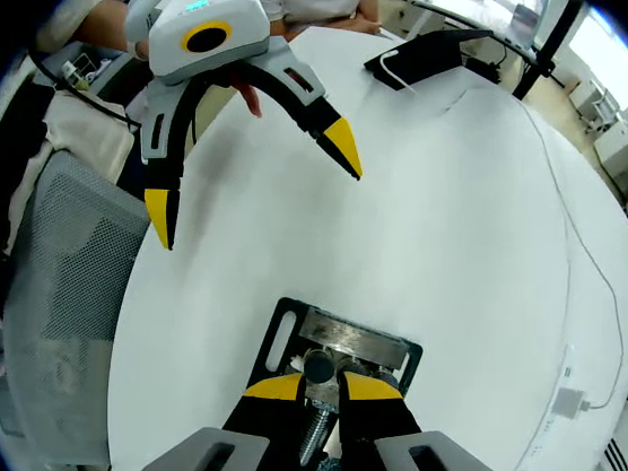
(1) the surface at 360,237 further than 11 cm from cam
a) Yes b) No
Solution: a
(2) Work out whether the surface at 208,397 or the surface at 441,99 is the more distant one.
a) the surface at 441,99 b) the surface at 208,397
Solution: a
(3) Tell me the distance between the surface at 441,99 and the surface at 211,229.
a) 18 cm b) 36 cm c) 9 cm
Solution: b
(4) Would you say the surface at 401,132 is behind the surface at 267,251, depth-wise, from the camera's view?
a) Yes b) No
Solution: a
(5) What's the 3D distance the surface at 401,132 to the surface at 360,237?
a) 22 cm b) 15 cm
Solution: b
